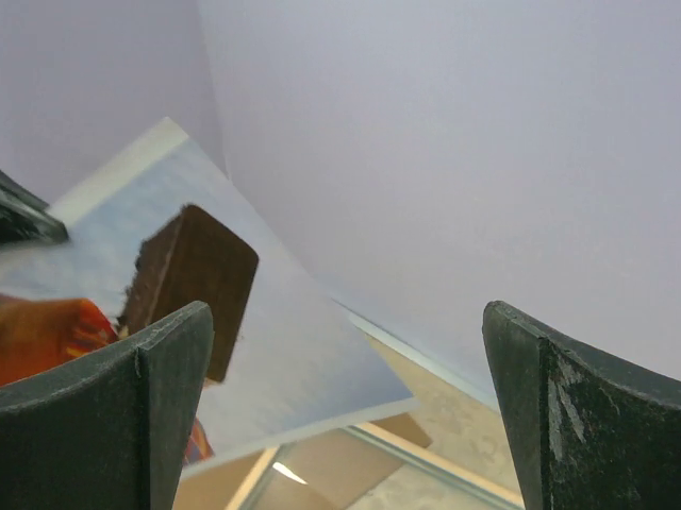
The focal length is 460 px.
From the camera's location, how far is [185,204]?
0.295 meters

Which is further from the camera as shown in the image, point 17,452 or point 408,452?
point 408,452

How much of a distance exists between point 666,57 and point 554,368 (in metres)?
0.388

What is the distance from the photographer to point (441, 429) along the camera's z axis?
0.651m

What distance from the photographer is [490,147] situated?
0.502 metres

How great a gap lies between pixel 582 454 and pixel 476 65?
45.7 centimetres

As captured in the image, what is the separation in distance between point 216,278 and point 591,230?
0.379 meters

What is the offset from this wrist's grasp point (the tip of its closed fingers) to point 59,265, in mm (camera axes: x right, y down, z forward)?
(-199, -11, 177)

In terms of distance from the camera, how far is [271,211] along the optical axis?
2.801ft

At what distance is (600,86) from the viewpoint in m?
0.402

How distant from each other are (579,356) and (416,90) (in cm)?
48.4

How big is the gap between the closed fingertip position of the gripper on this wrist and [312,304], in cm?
19.0

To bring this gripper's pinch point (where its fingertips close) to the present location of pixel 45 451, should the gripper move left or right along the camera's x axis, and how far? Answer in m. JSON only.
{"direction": "left", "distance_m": 0.046}

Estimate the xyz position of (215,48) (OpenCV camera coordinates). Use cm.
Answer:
(-19.4, -32.1, 72.3)

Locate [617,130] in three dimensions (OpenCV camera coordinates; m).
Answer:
(0.250, -0.113, 0.410)

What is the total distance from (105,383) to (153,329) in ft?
0.099

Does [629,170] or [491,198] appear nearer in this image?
[629,170]

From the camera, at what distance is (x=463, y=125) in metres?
0.511

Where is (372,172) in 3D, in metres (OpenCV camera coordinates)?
(0.045, -0.113, 0.636)

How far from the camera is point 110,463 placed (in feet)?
0.286

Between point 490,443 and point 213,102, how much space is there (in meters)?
0.691

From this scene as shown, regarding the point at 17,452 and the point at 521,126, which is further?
the point at 521,126

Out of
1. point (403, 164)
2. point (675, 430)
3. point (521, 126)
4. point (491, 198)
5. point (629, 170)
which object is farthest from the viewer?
point (403, 164)

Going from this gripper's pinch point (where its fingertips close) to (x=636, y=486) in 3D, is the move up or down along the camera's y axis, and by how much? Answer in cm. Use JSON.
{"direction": "down", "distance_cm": 1.8}

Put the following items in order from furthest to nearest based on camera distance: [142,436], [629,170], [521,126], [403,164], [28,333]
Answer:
[403,164]
[521,126]
[629,170]
[28,333]
[142,436]

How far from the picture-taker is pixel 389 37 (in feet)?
1.701

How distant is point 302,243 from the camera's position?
837mm
